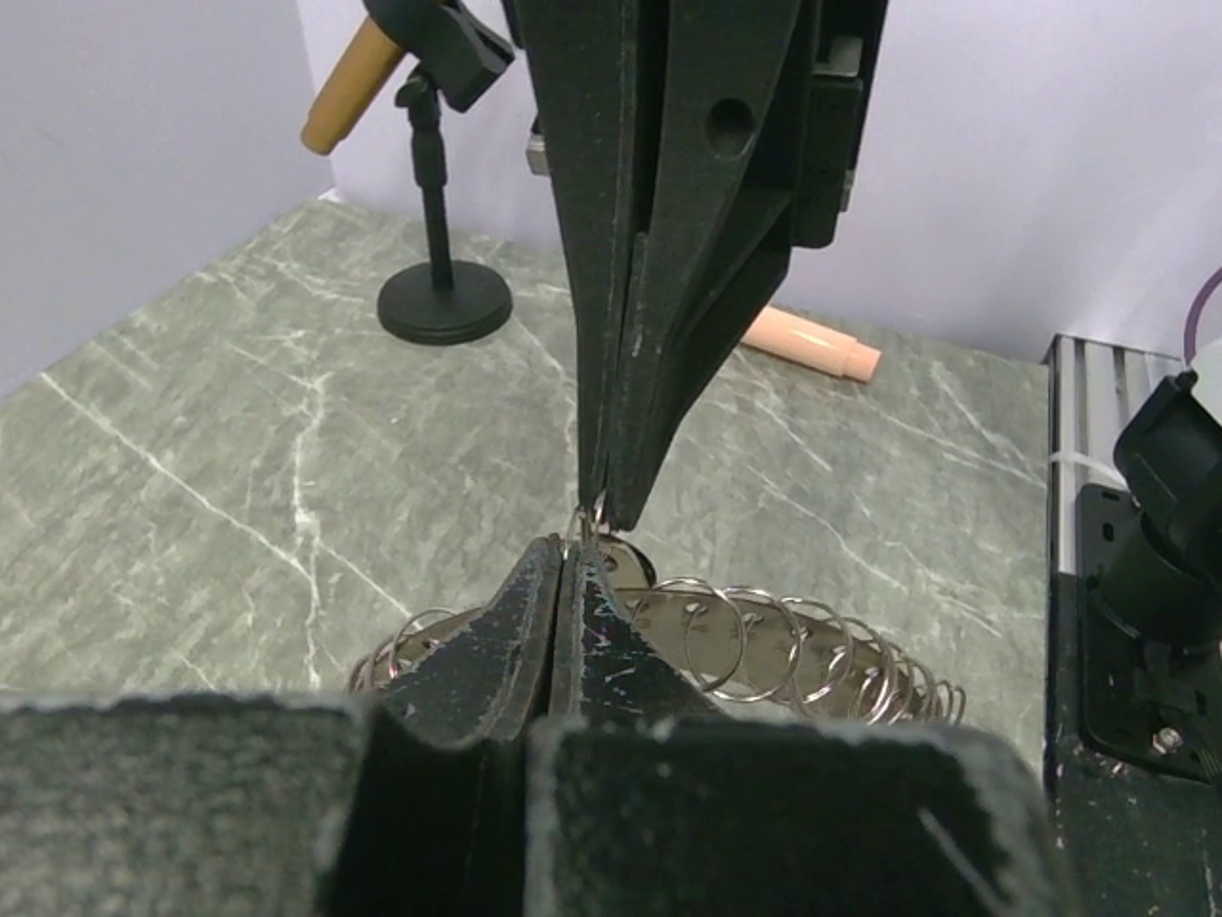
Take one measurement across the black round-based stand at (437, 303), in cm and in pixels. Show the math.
True size ≈ 10.6 cm
Edges: (379, 303), (510, 303)
Apparent size = 510 - 379 = 131 px
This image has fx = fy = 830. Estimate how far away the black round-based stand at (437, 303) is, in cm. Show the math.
Depth = focal length · true size / apparent size = 830 · 10.6 / 131 = 67.2 cm
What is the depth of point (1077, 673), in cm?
43.8
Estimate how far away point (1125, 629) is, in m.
0.446
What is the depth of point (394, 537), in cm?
50.2
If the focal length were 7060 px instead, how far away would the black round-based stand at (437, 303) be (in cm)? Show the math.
Depth = focal length · true size / apparent size = 7060 · 10.6 / 131 = 571.3 cm
